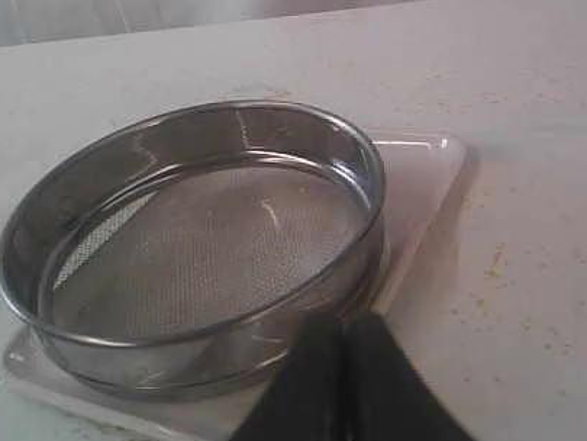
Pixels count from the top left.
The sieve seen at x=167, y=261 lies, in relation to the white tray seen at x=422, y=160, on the left side of it in the image.
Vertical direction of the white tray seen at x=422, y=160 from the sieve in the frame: up
